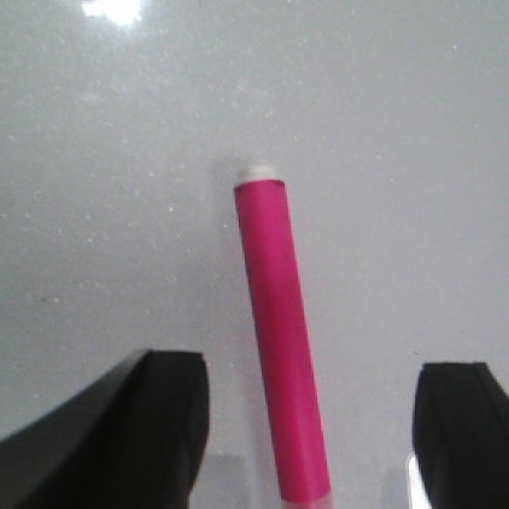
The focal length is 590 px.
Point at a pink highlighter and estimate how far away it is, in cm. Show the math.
Position in the image: (261, 193)
Opposite edges: (263, 377), (311, 369)
Apparent span = sqrt((311 - 263)^2 + (377 - 369)^2) = 49 px
Real span ≈ 1.4 cm
Depth = focal length * real span / apparent span = 590 * 1.4 / 49 = 16.9 cm
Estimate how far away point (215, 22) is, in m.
0.19
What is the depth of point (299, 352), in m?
0.17
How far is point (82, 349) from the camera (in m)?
0.17
